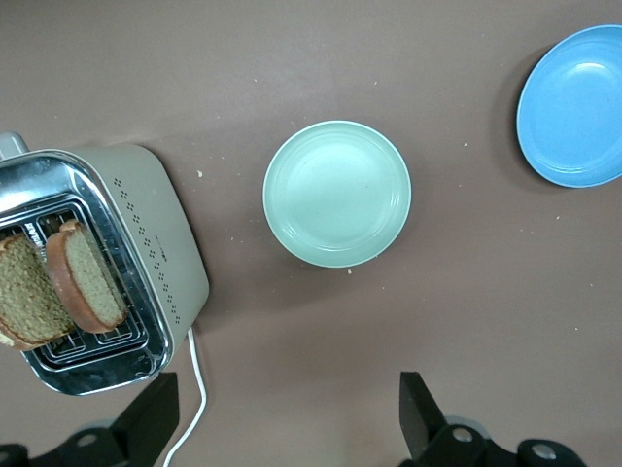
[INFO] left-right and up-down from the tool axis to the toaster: left 185 millimetres; up 91 millimetres
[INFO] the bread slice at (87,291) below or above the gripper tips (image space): above
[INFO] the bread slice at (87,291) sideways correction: left 192 millimetres
